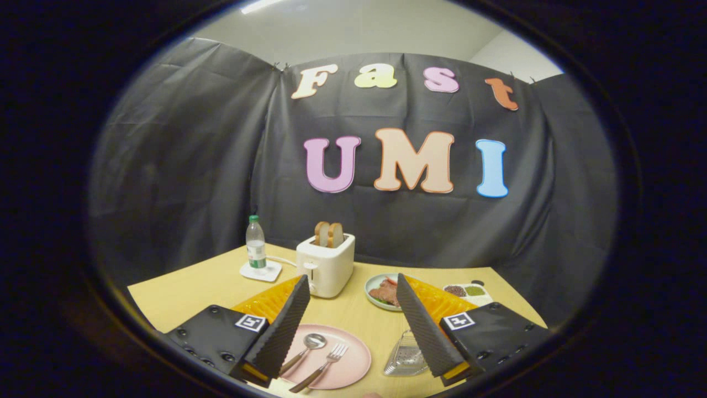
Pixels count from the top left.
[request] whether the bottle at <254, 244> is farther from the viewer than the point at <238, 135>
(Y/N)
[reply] N
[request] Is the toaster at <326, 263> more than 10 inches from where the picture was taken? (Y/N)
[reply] Y
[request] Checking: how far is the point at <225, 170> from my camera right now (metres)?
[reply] roughly 0.813 metres
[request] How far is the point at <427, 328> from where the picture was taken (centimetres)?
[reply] roughly 6.8 centimetres
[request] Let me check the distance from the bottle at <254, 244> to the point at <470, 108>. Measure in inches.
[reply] roughly 43.3 inches
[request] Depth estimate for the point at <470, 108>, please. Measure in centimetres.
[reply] roughly 60.2 centimetres
